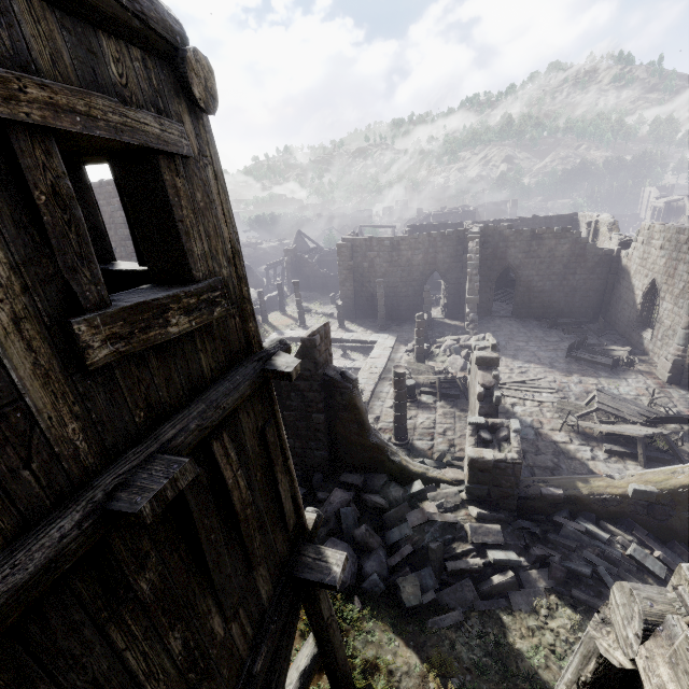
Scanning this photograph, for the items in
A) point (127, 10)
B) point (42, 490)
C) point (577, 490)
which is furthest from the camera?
point (577, 490)

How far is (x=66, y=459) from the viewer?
1829 millimetres

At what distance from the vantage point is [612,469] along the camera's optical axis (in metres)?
11.8

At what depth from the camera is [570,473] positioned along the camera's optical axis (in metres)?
11.8

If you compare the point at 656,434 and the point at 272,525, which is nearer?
the point at 272,525

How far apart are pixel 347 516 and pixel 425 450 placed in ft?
16.1

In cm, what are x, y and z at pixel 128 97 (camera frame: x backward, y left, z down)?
(-222, 139, -159)

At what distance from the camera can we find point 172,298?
2428 millimetres

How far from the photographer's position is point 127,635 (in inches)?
83.8

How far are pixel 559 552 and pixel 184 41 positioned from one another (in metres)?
11.9

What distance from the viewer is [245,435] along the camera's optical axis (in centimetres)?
343

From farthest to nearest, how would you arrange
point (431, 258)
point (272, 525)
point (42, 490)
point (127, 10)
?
1. point (431, 258)
2. point (272, 525)
3. point (127, 10)
4. point (42, 490)

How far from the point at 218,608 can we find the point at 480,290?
27.3 meters

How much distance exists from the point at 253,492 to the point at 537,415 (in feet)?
48.7

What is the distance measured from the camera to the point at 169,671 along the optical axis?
245 cm

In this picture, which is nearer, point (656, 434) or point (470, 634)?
point (470, 634)

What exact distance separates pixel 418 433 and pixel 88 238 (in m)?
14.1

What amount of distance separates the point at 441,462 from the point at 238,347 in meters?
10.7

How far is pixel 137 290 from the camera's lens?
2.60m

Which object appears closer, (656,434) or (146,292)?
(146,292)

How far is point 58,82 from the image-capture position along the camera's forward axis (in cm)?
170

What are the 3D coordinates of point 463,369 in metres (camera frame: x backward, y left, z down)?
(-19.39, -6.70, 1.42)

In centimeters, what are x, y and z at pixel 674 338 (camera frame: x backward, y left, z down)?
(-1712, -1640, -29)
